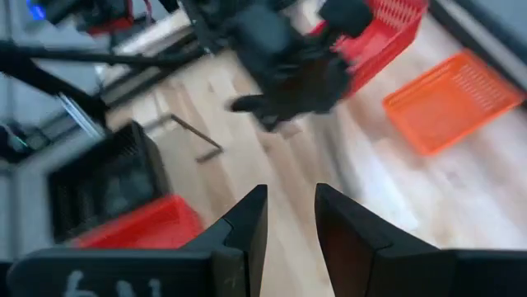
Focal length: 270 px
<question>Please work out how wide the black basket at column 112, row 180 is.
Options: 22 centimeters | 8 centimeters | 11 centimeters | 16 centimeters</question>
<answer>16 centimeters</answer>
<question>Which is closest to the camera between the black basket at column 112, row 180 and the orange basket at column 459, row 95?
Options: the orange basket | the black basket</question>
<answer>the black basket</answer>
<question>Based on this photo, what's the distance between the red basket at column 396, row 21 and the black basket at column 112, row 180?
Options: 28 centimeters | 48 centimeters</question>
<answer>48 centimeters</answer>
